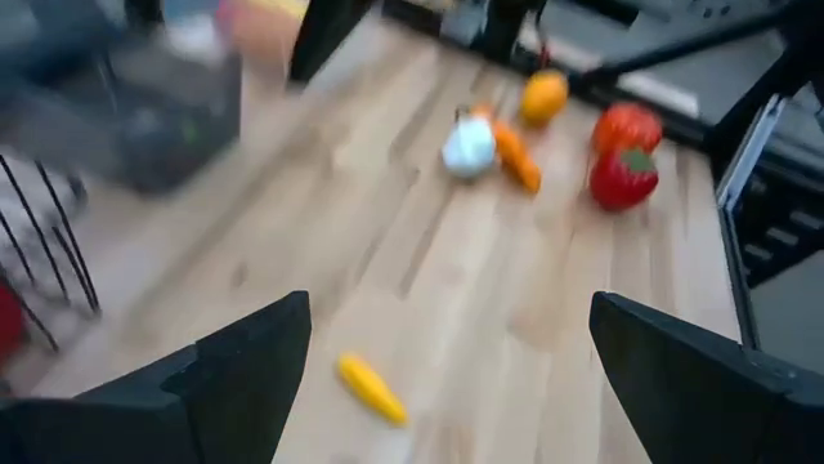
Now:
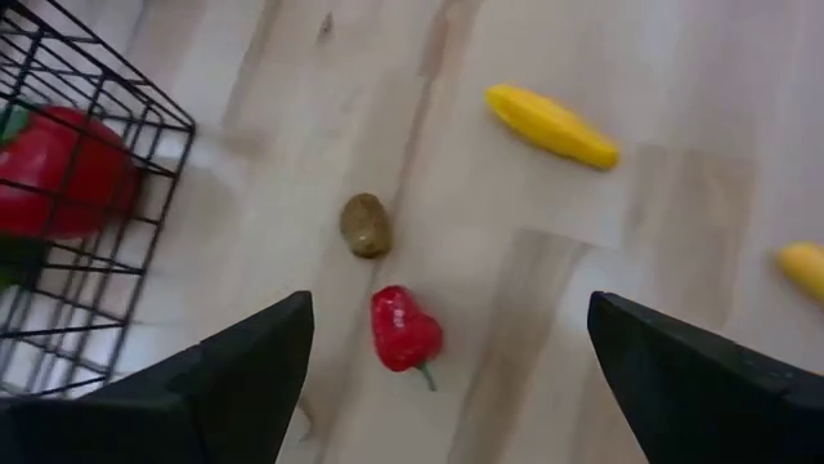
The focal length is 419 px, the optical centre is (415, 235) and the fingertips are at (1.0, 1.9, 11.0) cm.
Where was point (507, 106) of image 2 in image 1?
[353, 376]
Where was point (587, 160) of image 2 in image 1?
[390, 418]
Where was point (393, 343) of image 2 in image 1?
out of view
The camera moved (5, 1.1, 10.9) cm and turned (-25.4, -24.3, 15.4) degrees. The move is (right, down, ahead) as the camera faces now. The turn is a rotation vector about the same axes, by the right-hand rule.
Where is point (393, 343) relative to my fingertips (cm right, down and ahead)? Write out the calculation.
In image 1: out of view, so can't triangulate
Depth by eye ≈ 16.4 cm
Right of the camera = (x - centre x) × depth / focal length = (393 - 415) × 16.4 / 419 = -0.9 cm
Down from the camera = (y - centre y) × depth / focal length = (343 - 235) × 16.4 / 419 = 4.2 cm
From the fingertips = (right, down, depth) - fingertips = (-0.9, 4.2, 16.4) - (1.0, 1.9, 11.0) = (-1.9, 2.3, 5.4) cm
Would closing now pinch that exact spot? no
